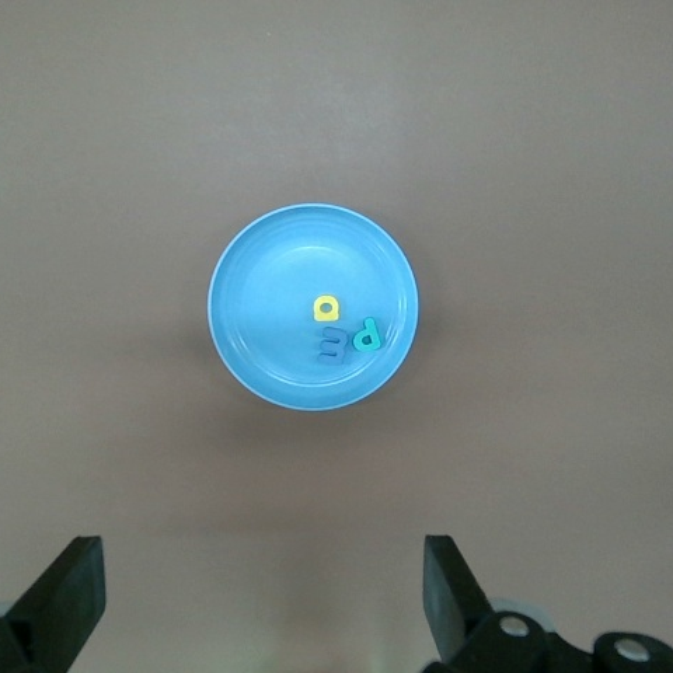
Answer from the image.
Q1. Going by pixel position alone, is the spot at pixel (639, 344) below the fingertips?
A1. No.

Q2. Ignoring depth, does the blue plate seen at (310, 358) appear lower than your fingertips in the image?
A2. No.

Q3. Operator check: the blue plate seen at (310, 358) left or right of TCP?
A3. Right.

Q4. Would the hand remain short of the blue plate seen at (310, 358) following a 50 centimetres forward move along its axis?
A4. No.

